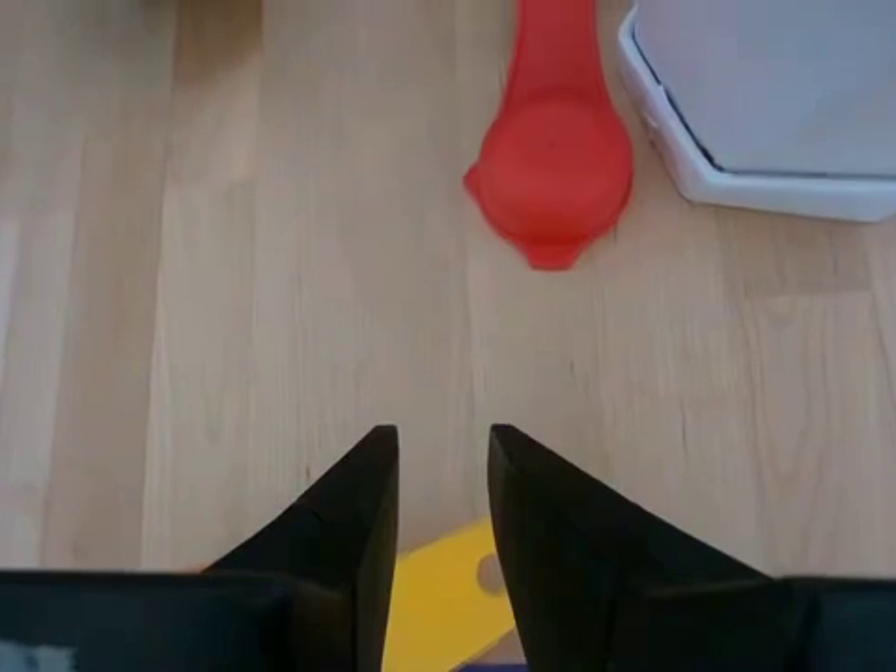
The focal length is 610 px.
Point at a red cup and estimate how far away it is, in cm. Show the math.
Pixel: (547, 157)
Endpoints: (486, 135), (628, 135)
Size in pixels = 628 − 486 = 142 px
Actual size ≈ 5.1 cm
Depth = focal length × actual size ÷ size in pixels = 610 × 5.1 ÷ 142 = 21.9 cm
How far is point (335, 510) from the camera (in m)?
0.072
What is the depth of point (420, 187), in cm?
25.9
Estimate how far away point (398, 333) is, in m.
0.247
